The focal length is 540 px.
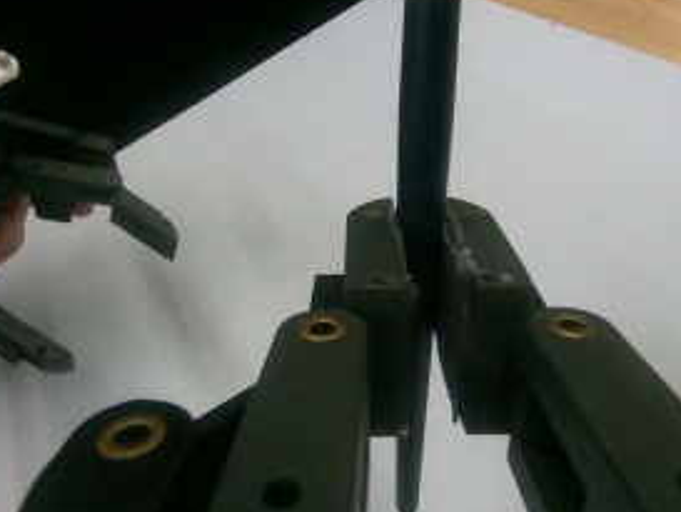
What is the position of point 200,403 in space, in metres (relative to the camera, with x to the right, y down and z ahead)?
(-0.076, 0.081, 0.302)

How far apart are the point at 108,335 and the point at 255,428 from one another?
33.7 cm

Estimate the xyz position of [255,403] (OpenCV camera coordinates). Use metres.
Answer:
(-0.009, 0.016, 0.061)

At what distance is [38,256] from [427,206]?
1.422 feet

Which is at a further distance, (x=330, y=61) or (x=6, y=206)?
(x=330, y=61)

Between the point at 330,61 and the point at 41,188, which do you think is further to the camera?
the point at 330,61

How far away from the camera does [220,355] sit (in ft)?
1.044

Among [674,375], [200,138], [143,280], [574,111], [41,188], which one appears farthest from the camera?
[200,138]

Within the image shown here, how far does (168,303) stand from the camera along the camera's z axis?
361 millimetres

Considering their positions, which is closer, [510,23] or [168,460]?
[168,460]

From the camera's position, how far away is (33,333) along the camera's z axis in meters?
0.238

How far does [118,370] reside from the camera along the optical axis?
1.112 feet

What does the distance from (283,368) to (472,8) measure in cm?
47.7

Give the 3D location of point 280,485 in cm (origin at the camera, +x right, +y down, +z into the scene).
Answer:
(-0.5, 2.1, 5.0)

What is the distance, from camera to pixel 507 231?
0.304 m

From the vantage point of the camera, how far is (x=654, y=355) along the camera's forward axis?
23.2cm

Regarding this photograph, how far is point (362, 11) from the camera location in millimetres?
530

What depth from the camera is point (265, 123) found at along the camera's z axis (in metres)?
0.458

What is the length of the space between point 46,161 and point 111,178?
0.030 m

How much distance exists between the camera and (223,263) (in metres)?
0.368

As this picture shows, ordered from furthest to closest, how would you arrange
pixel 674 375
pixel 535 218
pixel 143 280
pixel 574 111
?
pixel 143 280 → pixel 574 111 → pixel 535 218 → pixel 674 375

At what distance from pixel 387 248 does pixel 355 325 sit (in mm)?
20
